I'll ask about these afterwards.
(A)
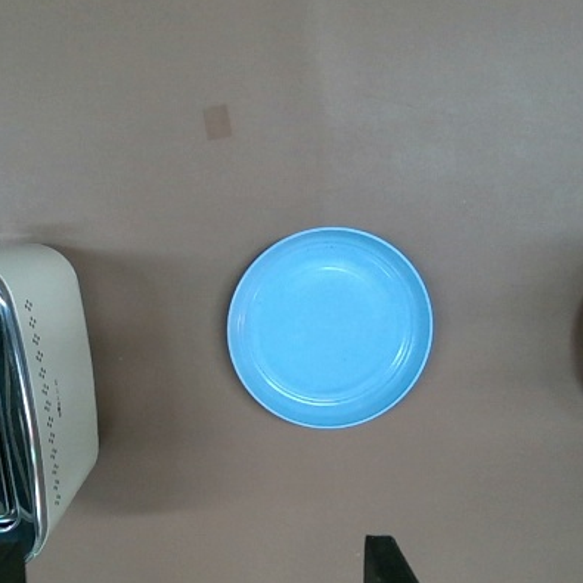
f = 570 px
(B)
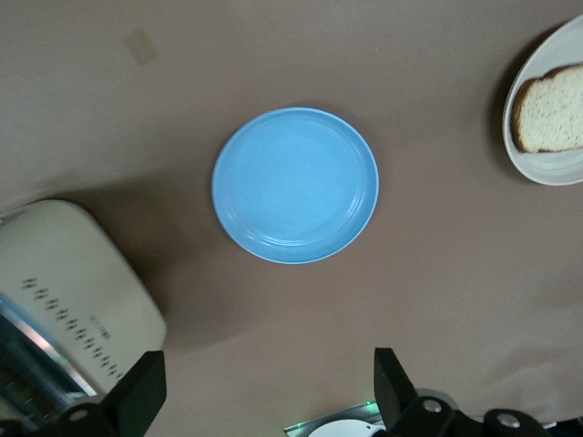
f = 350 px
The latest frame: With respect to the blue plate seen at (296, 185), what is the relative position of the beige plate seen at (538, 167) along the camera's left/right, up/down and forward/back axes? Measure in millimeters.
Right 310 millimetres / up 24 millimetres / forward 13 millimetres.
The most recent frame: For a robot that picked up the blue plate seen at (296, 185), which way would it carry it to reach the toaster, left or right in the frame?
Left.
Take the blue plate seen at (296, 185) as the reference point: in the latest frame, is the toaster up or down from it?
Down.
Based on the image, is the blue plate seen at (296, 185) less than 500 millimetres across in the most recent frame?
Yes.
